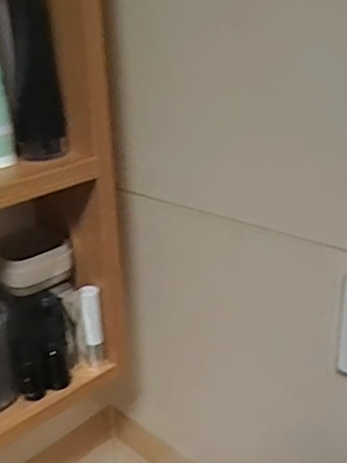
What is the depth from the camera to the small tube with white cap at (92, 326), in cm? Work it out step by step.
Edge pixels: (88, 285), (95, 366)
Physical size parallel to the image plane ~ 7.3 cm
Size in pixels = sqrt((95 - 88)**2 + (366 - 285)**2) = 81 px
Focal length ~ 550 px
Distance from the camera = focal length * physical size / size in pixels = 550 * 7.3 / 81 = 49.6 cm
